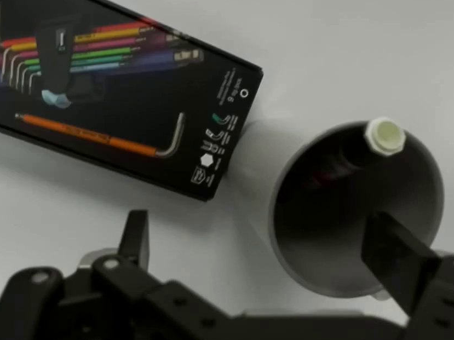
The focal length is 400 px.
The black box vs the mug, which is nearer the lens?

the mug

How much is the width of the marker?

around 15 mm

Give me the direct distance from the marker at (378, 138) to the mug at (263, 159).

around 59 mm

